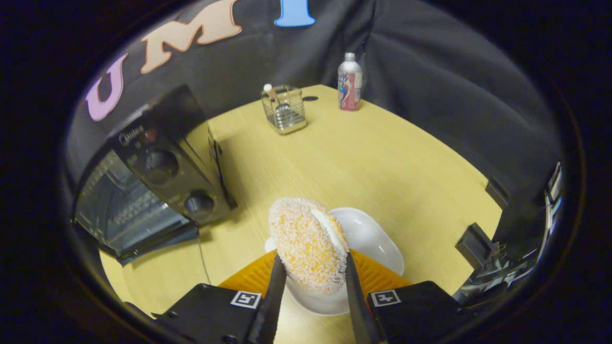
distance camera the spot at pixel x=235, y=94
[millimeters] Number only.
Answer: 519
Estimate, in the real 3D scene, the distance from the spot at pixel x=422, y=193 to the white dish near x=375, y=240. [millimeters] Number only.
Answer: 127
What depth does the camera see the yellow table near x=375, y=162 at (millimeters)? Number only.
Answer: 284
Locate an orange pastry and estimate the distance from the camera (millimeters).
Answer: x=306, y=244, 105 mm
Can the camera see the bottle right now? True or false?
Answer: true
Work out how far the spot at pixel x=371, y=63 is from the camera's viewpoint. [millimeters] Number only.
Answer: 609
